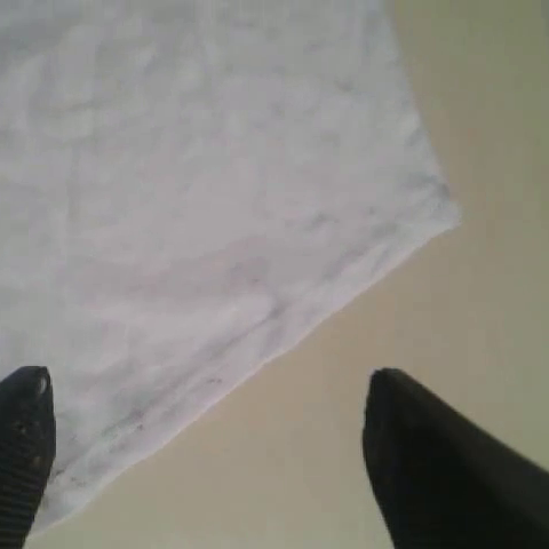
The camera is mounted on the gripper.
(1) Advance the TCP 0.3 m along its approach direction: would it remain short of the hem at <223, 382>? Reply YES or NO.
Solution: NO
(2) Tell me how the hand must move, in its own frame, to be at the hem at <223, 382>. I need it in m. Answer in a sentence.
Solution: Move the gripper 0.009 m right, 0.085 m down and 0.136 m forward.
